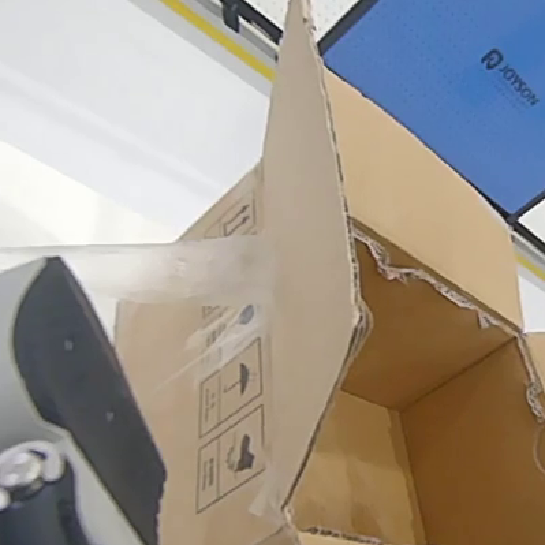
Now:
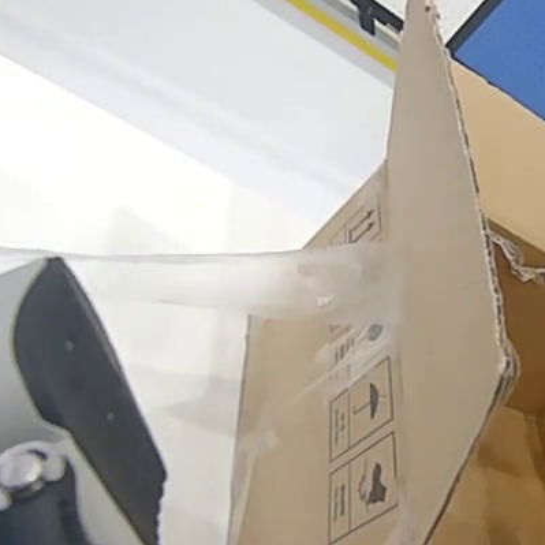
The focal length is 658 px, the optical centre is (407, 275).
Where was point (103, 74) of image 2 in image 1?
out of view
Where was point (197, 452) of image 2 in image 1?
hidden
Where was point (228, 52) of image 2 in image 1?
[78, 38]
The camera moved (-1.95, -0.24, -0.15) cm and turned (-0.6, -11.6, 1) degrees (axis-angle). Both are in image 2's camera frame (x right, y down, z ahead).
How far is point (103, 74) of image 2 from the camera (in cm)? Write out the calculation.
In image 1: out of view, so can't triangulate
Depth by eye ≈ 144.8 cm
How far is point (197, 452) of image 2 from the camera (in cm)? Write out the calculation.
In image 1: hidden, so can't triangulate
Depth by eye ≈ 38.0 cm
